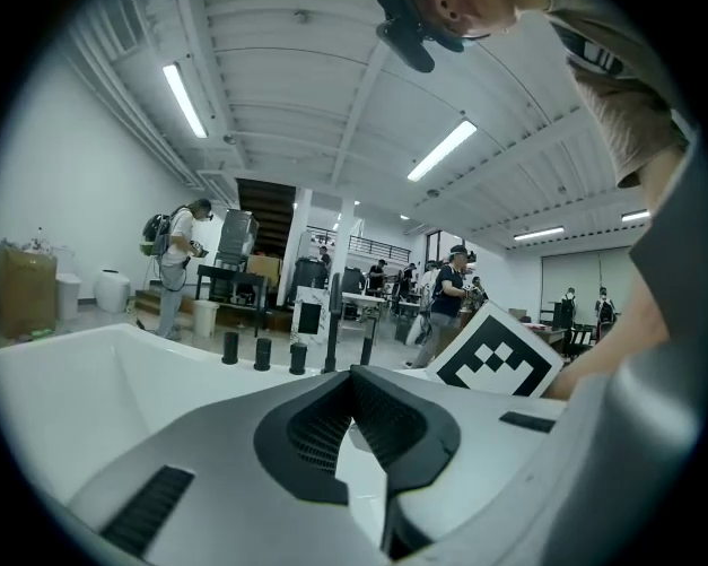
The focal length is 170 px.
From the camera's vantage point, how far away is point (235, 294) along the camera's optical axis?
239.8 centimetres

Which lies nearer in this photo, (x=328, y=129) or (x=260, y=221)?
(x=328, y=129)

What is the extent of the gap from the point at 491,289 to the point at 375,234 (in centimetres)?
472.9

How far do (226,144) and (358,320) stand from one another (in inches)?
163.50

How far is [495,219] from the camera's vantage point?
323.3 cm

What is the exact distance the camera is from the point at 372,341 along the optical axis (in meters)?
0.52

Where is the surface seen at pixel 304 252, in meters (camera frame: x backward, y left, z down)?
(-4.538, 1.361, -0.837)

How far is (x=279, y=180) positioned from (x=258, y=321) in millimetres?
2563

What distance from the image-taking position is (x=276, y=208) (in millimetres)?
3551

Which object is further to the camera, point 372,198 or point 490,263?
point 490,263

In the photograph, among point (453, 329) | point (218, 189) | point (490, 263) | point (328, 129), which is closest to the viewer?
point (453, 329)

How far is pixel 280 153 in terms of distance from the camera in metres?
2.36

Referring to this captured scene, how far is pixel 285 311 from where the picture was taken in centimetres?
294.6

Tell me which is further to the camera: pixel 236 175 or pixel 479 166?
pixel 236 175

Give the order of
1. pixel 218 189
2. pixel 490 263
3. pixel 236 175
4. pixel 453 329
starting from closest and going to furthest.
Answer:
pixel 453 329 < pixel 236 175 < pixel 218 189 < pixel 490 263

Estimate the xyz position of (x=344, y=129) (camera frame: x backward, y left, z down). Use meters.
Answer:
(-1.847, 0.124, -2.078)

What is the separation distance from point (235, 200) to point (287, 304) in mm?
3310

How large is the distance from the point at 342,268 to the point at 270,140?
8.072 feet

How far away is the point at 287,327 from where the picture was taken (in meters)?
2.79

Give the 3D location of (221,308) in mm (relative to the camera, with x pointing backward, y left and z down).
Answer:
(-2430, 2209, 434)

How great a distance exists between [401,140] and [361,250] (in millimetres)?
4385

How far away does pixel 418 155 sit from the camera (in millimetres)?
2115

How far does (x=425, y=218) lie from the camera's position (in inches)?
144.69
